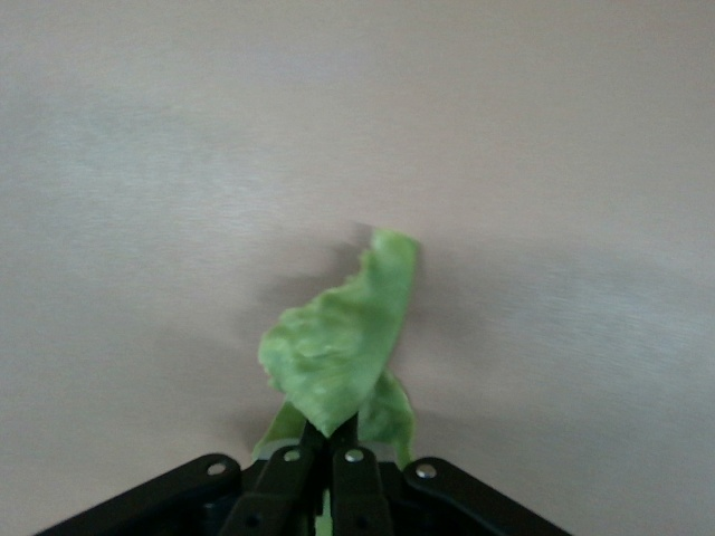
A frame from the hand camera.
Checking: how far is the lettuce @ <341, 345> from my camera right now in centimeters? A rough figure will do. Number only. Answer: 14
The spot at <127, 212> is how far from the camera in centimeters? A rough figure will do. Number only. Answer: 16
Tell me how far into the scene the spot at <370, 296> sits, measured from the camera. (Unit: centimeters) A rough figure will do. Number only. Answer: 15
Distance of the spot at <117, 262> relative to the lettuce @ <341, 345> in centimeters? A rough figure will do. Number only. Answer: 9
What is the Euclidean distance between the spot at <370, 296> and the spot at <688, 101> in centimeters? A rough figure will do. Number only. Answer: 13
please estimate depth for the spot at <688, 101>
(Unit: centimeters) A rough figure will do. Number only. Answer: 15
